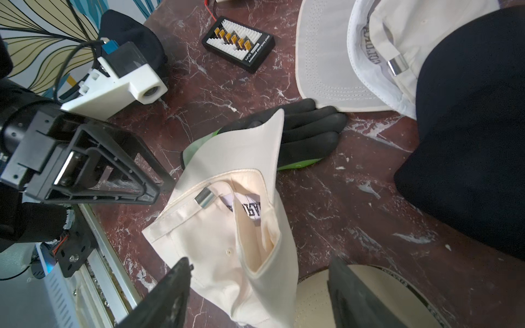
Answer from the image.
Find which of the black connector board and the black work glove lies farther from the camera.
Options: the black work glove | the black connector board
the black connector board

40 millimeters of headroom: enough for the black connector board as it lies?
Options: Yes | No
Yes

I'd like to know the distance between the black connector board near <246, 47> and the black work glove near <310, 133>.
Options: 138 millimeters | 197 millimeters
197 millimeters

